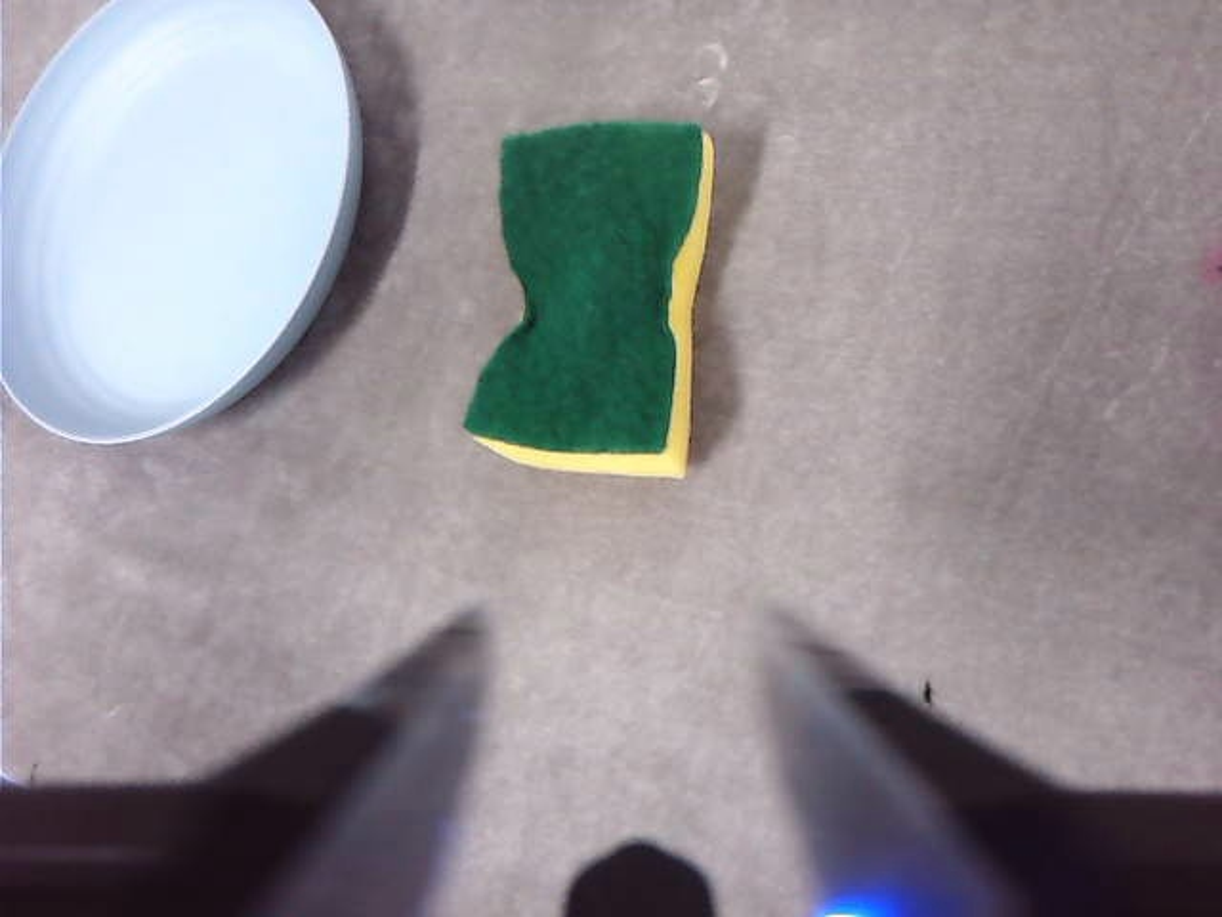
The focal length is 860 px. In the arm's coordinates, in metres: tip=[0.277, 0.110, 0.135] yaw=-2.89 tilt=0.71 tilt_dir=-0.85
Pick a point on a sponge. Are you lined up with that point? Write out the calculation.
Sponge: pixel (583, 390)
Spot straight below the gripper: (780, 648)
Error right in the image ≈ -0.047 m
Error up in the image ≈ 0.071 m
Image right, in the arm's axes = (cos(yaw), sin(yaw)) = (cos(-2.89), sin(-2.89)) = (-0.969, -0.249)
Image up, in the arm's axes = (-sin(yaw), cos(yaw)) = (0.249, -0.969)
Move = error right × image right + error up × image up = -0.047 × (-0.969, -0.249) + 0.071 × (0.249, -0.969) = (0.063, -0.057) m
Target = tip + move = (0.277, 0.110) + (0.063, -0.057) = (0.340, 0.053) m
Length of the move = √(0.063² + (-0.057)²) = 0.085 m
Lined up (within 0.02 m)? 0.085 ≥ 0.02, so no
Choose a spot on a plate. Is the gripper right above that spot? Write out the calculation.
Plate: pixel (180, 191)
Spot straight below the gripper: (780, 648)
Error right in the image ≈ -0.243 m
Error up in the image ≈ 0.188 m
Image right, in the arm's axes = (cos(yaw), sin(yaw)) = (cos(-2.89), sin(-2.89)) = (-0.969, -0.249)
Image up, in the arm's axes = (-sin(yaw), cos(yaw)) = (0.249, -0.969)
Move = error right × image right + error up × image up = -0.243 × (-0.969, -0.249) + 0.188 × (0.249, -0.969) = (0.282, -0.122) m
Target = tip + move = (0.277, 0.110) + (0.282, -0.122) = (0.559, -0.012) m
Length of the move = √(0.282² + (-0.122)²) = 0.307 m
Lined up (within 0.02 m)? 0.307 ≥ 0.02, so no
